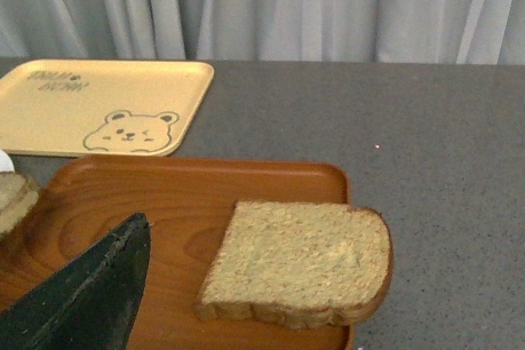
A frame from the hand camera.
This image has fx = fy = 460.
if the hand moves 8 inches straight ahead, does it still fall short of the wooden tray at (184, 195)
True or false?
True

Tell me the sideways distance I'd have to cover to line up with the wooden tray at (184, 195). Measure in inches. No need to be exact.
5 inches to the left

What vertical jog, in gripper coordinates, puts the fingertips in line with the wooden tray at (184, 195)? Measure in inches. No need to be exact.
9 inches down

